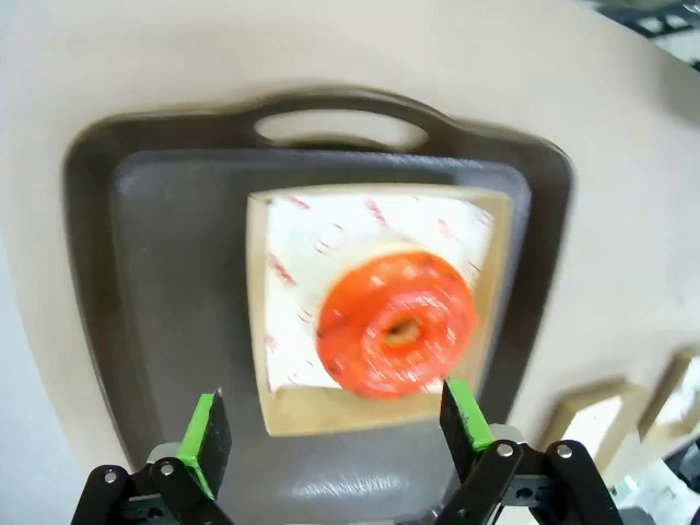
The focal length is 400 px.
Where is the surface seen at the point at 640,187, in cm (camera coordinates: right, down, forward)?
(26.1, -7.3, 27.3)

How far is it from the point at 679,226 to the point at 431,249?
1.022ft

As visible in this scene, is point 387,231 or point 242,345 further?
point 242,345

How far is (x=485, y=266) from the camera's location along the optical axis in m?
0.219

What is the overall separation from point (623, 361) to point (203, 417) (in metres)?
0.430

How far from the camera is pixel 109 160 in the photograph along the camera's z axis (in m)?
0.187

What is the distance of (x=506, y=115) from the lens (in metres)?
0.227

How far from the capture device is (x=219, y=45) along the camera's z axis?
0.597 ft

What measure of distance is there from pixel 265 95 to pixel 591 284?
0.294 meters

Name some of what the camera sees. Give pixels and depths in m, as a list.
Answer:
- red donut [396, 324]: 0.209 m

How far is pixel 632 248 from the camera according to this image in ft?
0.968

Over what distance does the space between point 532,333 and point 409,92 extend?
0.582 ft

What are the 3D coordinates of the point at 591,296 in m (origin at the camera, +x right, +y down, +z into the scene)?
(0.218, 0.023, 0.301)

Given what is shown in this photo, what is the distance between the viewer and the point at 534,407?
0.334 metres

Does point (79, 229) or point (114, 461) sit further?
point (114, 461)

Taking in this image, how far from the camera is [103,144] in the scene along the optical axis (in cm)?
17.7

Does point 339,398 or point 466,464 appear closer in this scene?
point 466,464

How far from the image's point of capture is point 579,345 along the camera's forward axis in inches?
12.57
